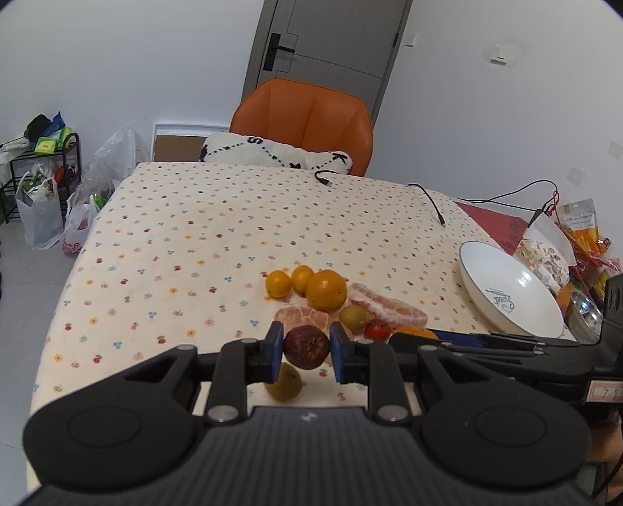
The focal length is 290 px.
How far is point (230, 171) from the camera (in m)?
0.490
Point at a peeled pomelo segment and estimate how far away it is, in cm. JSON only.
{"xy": [394, 311], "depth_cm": 26.8}
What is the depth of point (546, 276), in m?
0.417
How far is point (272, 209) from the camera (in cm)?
41.0
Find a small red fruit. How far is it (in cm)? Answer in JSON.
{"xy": [377, 331], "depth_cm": 24.8}
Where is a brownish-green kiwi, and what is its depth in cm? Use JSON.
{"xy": [288, 385], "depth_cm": 18.6}
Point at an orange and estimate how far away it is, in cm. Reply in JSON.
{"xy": [325, 290], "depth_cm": 25.5}
